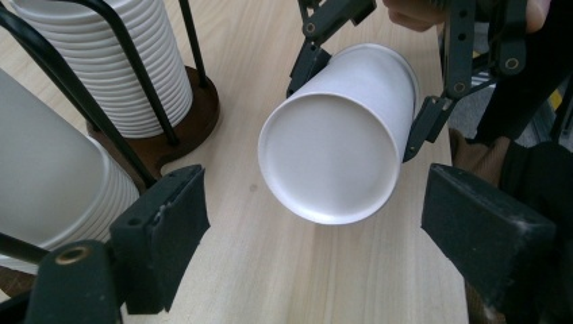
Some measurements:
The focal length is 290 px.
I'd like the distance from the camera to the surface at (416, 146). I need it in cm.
Approximately 15.0 centimetres
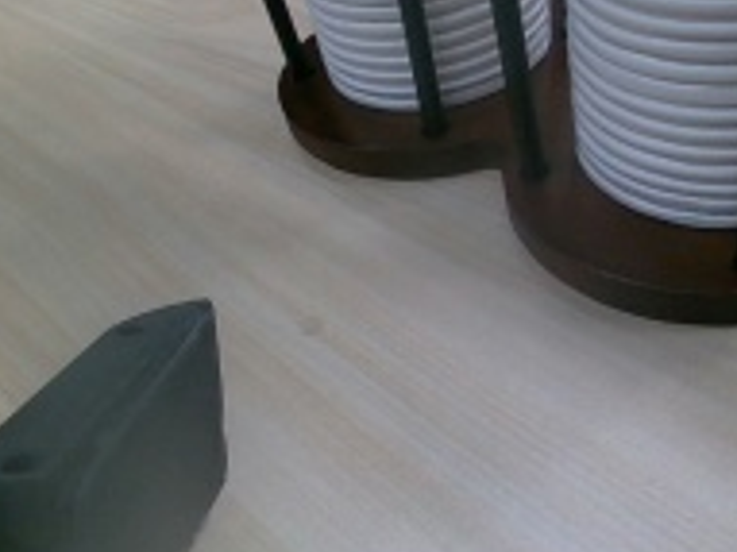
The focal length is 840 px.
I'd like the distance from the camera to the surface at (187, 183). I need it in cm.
Approximately 27.8 centimetres
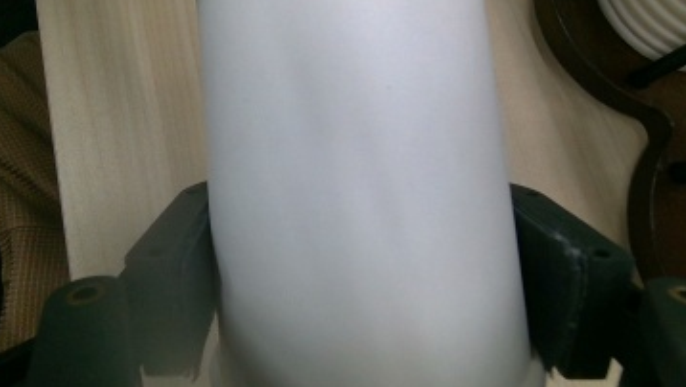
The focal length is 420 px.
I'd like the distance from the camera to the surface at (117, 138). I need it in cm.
Approximately 14.8 centimetres
